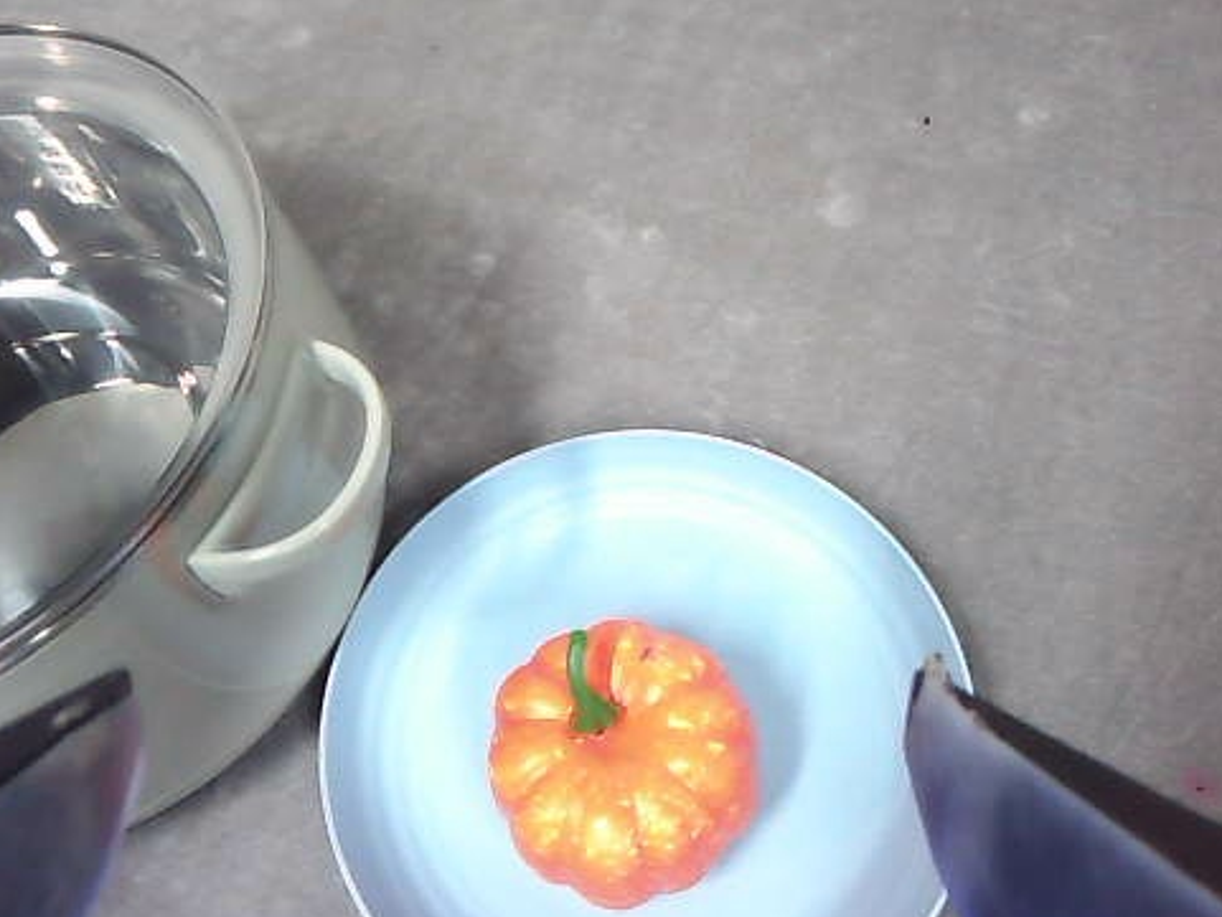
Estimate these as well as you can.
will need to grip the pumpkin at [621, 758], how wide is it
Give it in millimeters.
~75 mm.
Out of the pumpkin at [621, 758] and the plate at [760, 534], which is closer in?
The pumpkin.
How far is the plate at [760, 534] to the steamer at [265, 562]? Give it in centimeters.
~17.7 cm.
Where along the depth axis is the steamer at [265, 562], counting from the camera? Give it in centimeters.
~28.8 cm.
